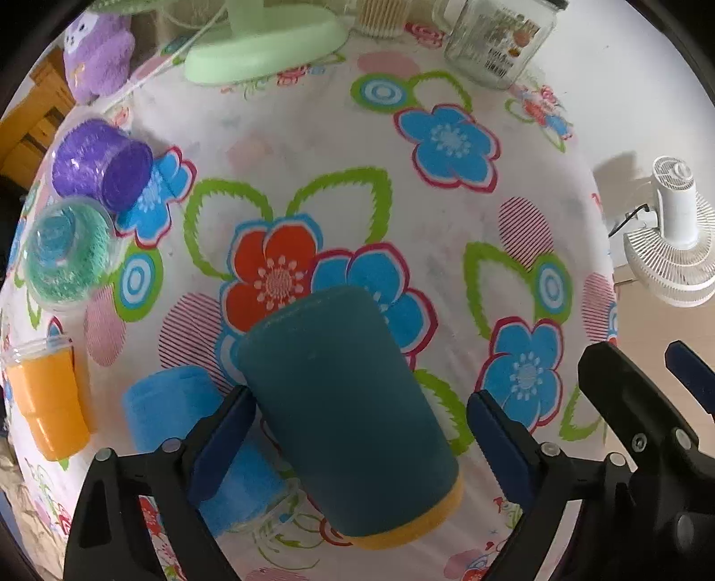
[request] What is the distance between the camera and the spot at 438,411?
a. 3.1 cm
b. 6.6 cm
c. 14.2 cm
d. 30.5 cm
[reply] c.
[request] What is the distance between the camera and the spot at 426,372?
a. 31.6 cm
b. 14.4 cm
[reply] b.
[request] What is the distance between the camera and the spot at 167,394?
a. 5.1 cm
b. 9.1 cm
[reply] b.
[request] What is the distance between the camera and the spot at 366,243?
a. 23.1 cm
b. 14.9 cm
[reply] b.
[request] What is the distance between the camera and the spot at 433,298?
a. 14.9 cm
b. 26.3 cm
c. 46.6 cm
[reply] a.
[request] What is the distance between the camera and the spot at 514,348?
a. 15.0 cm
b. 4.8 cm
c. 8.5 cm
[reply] a.
